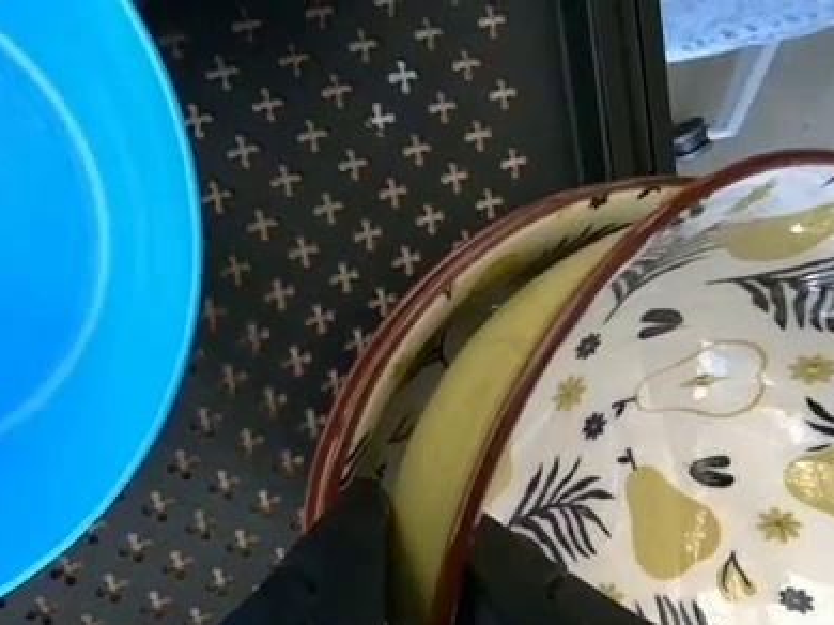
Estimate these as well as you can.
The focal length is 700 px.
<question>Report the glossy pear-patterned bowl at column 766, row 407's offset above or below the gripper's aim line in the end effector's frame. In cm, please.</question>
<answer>Up: 0.7 cm.</answer>
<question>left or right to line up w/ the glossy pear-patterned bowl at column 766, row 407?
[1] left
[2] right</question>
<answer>2</answer>
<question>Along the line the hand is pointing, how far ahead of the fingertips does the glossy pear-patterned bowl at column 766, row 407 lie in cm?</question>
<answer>2.8 cm.</answer>
